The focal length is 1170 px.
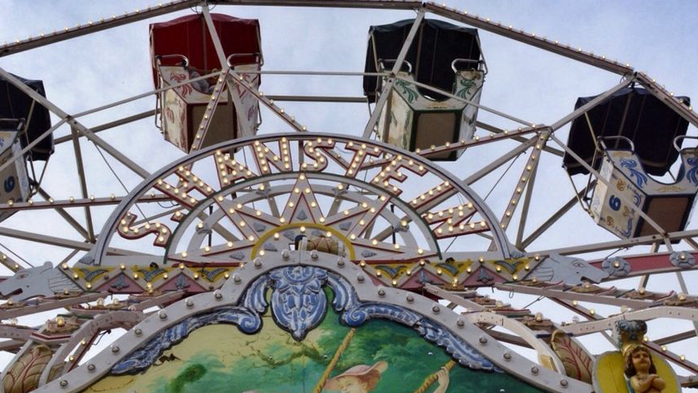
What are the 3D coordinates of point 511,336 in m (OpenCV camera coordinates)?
(1.63, 1.41, 11.64)

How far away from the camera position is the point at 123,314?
31.5 feet

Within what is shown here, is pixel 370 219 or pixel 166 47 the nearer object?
pixel 370 219

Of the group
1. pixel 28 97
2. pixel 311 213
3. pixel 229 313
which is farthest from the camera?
pixel 28 97

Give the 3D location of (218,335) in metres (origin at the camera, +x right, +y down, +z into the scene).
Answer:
(-0.90, 0.96, 8.03)

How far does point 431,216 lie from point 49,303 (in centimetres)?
407

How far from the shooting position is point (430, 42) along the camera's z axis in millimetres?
18951

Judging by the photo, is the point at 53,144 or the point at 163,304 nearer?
the point at 163,304

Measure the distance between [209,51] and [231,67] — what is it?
225cm

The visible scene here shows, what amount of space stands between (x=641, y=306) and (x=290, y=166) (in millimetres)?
4082

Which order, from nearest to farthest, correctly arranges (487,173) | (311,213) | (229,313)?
(229,313)
(311,213)
(487,173)

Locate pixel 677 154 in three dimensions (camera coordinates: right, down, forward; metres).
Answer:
(5.16, -0.66, 18.31)

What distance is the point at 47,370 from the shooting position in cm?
796

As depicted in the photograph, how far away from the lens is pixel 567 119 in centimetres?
1630

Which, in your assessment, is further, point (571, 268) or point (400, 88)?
point (400, 88)

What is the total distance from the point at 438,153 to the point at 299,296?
730 cm

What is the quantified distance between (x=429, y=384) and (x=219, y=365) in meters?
1.40

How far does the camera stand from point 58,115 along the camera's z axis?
1598 cm

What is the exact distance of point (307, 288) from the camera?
27.5 feet

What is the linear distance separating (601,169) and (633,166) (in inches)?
54.6

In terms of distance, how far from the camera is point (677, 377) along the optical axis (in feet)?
25.2

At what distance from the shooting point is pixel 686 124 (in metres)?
18.2

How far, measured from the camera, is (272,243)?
36.1ft
